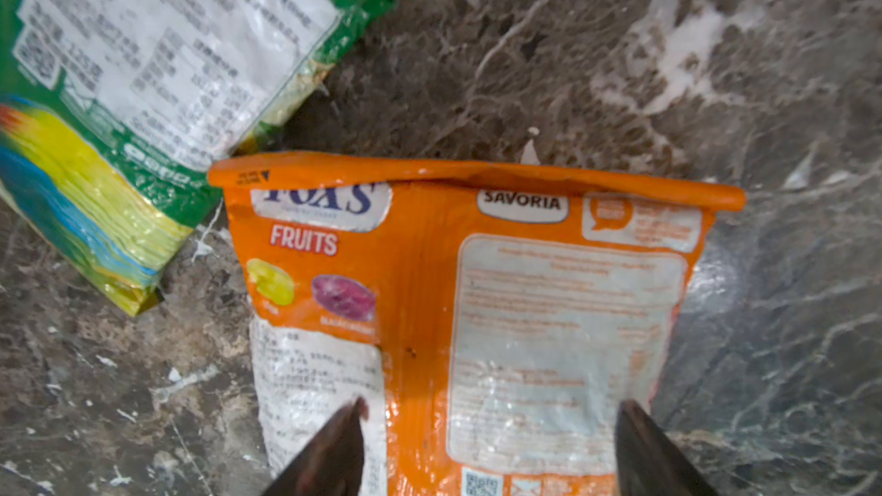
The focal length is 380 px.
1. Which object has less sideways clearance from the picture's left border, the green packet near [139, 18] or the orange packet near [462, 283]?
The green packet
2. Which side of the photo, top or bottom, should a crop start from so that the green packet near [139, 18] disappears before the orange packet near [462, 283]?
Top
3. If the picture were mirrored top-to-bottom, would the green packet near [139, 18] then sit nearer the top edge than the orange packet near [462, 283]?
No
